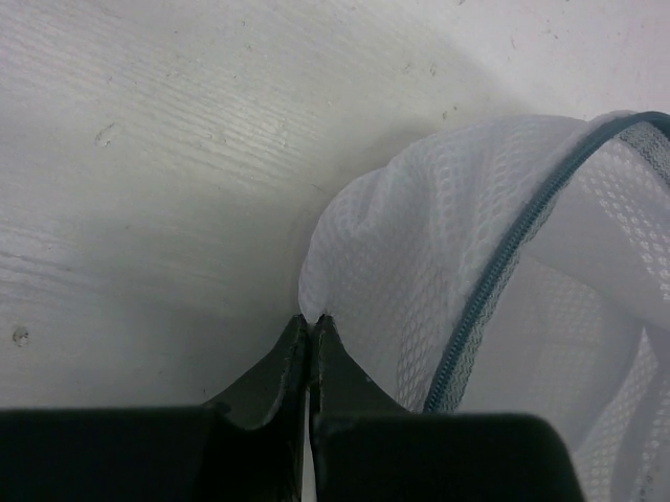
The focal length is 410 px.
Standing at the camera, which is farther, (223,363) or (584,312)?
(584,312)

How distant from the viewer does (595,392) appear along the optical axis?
233mm

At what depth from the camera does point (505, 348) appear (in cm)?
20.5

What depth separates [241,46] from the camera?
125 mm

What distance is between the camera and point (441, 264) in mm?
128

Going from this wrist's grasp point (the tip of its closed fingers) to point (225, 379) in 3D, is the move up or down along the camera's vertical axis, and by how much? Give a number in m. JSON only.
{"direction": "down", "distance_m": 0.020}

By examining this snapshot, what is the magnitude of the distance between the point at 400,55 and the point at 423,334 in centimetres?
10.2

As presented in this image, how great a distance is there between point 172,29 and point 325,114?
0.053 m

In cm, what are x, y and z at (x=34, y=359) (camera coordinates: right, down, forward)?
(-8.8, 3.0, 11.5)

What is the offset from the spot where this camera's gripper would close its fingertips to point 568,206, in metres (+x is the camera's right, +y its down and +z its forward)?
(0.107, -0.045, 0.027)

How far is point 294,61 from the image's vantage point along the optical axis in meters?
0.134

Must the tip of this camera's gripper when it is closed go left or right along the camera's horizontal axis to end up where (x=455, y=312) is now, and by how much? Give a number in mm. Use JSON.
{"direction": "right", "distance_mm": 42}

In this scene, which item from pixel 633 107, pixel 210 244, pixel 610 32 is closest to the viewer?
pixel 210 244

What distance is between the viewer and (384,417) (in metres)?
0.033

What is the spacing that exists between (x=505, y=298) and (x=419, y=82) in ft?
0.356

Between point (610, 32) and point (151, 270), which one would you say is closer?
point (151, 270)

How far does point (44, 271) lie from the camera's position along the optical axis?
0.112 metres

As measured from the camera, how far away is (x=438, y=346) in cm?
12.4

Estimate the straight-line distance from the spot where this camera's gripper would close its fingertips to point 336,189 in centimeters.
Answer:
4.8

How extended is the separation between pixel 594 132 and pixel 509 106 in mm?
67

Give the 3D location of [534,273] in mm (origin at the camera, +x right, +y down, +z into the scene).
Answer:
(95, 9, 201)

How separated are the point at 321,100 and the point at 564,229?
0.405 feet

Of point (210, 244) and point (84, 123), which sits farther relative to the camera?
point (210, 244)

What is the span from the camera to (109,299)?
0.121 meters

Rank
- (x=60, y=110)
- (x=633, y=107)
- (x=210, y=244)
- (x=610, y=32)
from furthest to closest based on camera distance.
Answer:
1. (x=633, y=107)
2. (x=610, y=32)
3. (x=210, y=244)
4. (x=60, y=110)

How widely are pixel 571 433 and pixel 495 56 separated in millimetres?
211

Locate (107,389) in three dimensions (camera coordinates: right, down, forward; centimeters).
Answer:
(-7.3, 4.2, 12.6)
